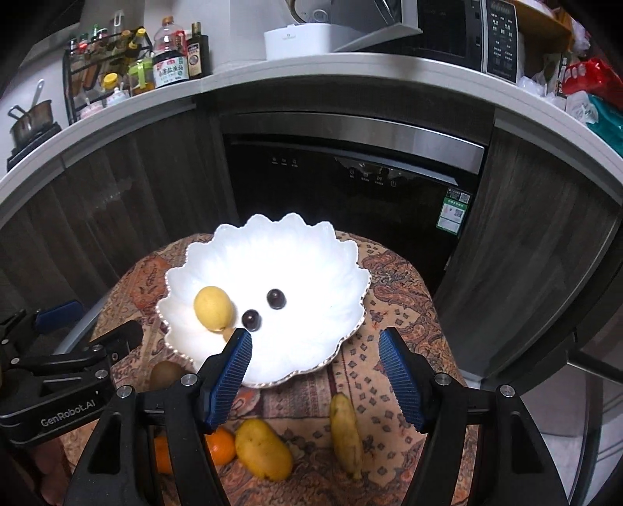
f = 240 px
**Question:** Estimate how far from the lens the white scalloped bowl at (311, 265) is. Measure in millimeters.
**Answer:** 377 millimeters

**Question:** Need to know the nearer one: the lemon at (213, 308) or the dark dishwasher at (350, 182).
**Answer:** the lemon

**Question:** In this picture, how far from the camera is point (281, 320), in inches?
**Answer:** 12.8 inches

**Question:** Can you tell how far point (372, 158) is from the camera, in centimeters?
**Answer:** 39.8 centimeters

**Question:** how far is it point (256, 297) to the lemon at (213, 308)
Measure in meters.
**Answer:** 0.080 meters

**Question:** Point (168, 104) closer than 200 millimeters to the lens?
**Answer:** no

